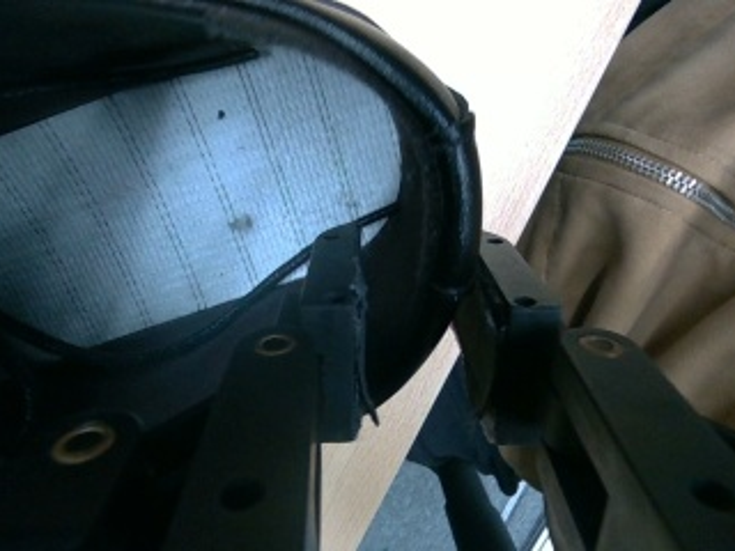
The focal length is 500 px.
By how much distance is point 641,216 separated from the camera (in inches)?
7.50

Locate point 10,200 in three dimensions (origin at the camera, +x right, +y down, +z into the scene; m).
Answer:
(-0.098, -0.020, 0.137)

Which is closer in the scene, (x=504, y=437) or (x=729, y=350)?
(x=504, y=437)

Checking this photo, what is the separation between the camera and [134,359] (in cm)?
14.9

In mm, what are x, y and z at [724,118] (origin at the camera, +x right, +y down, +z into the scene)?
(129, -57, 177)

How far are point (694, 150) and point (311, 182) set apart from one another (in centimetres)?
13.9

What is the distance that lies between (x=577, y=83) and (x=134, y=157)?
0.148m

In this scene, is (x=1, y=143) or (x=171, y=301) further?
(x=171, y=301)

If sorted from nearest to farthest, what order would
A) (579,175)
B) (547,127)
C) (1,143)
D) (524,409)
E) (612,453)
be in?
(612,453) → (524,409) → (1,143) → (547,127) → (579,175)

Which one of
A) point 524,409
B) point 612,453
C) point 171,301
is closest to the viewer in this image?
point 612,453

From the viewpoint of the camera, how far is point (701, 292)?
197mm

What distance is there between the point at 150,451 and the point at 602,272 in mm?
197

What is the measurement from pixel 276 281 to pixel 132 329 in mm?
46

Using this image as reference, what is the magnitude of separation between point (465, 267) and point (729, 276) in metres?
0.161

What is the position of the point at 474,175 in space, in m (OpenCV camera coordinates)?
(0.018, -0.017, 0.085)

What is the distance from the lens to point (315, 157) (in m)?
0.151

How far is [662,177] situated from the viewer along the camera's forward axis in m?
0.183

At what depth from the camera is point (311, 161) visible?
151 millimetres

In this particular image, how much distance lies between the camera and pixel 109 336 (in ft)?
0.499

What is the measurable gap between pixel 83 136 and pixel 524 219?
0.477 ft

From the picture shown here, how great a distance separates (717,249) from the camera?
18.9 centimetres

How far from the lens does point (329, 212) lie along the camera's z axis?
15.7cm

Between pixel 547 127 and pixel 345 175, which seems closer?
pixel 345 175
